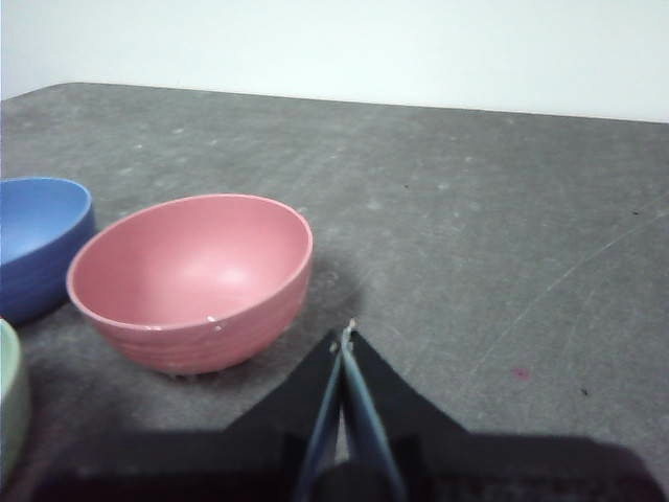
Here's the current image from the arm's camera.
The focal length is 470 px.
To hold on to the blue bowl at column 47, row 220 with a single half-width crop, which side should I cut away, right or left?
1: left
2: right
2

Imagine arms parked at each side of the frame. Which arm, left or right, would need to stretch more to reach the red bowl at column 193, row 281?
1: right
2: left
1

